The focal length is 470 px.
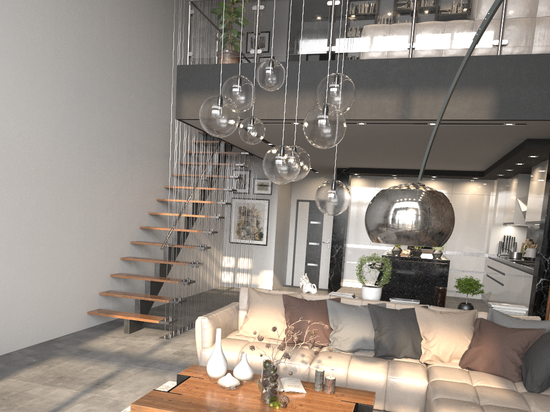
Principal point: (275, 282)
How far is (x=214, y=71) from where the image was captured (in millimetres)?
5294

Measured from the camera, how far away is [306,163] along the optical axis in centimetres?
316

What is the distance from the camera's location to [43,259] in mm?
5285

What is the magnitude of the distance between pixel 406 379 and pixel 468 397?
569 millimetres

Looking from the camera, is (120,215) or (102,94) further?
(120,215)

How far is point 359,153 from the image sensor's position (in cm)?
731

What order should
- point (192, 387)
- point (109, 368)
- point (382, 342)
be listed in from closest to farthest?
1. point (192, 387)
2. point (382, 342)
3. point (109, 368)

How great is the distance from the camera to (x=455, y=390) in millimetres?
3435

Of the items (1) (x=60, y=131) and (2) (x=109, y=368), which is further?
(1) (x=60, y=131)

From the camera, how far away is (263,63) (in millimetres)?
2593

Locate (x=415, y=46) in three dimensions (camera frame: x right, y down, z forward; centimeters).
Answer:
(143, -239, 477)

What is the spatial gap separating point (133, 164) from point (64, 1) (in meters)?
2.14

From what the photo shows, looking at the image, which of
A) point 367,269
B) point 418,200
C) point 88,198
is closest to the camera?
point 418,200

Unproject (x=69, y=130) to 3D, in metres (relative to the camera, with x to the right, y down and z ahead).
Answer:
(-2.40, -1.78, 5.49)

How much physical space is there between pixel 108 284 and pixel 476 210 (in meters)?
6.85

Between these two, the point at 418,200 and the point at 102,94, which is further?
the point at 102,94

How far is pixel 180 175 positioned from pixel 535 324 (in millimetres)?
5827

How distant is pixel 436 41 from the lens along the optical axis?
4713 millimetres

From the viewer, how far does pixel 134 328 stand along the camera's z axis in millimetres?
6069

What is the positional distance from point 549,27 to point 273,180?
349cm

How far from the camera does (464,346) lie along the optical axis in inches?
164

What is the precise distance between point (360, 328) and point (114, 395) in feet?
7.36

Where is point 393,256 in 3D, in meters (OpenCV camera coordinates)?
(1.64, -0.36, 6.52)
